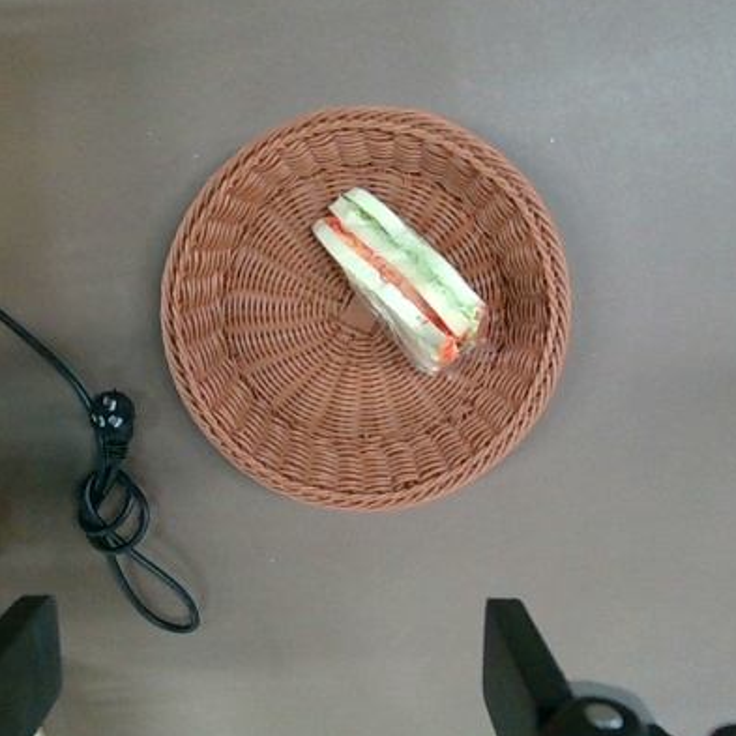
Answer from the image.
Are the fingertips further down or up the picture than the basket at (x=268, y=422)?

Down.

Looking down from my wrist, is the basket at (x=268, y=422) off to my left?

Yes.

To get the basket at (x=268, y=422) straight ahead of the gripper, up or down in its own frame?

down

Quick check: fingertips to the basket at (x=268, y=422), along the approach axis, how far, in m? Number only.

0.412

